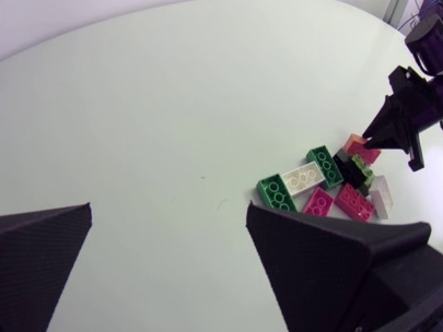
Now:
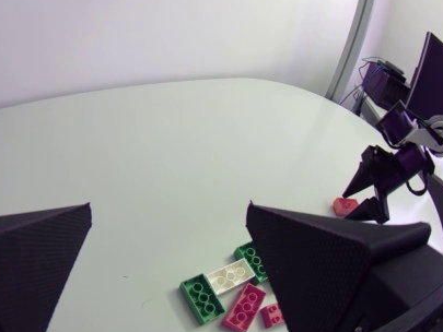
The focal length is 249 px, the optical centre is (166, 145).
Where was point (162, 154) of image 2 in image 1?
[231, 60]
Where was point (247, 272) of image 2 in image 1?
[318, 175]
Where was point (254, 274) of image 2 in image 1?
[324, 178]
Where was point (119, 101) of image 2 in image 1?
[181, 13]
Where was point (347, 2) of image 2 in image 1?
out of view
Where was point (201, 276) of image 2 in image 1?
[277, 176]
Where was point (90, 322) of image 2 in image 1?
[169, 224]
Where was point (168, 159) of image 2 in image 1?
[238, 65]
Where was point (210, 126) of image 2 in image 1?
[275, 35]
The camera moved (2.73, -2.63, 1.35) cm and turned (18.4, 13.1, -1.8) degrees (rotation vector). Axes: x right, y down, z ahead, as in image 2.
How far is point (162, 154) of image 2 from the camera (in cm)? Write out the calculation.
Same point in image 1: (231, 60)
Lens distortion: too large to triangulate
Depth ≈ 49.1 cm
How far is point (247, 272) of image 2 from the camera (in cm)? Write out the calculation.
Same point in image 1: (318, 175)
Lens distortion: too large to triangulate
Depth ≈ 29.4 cm
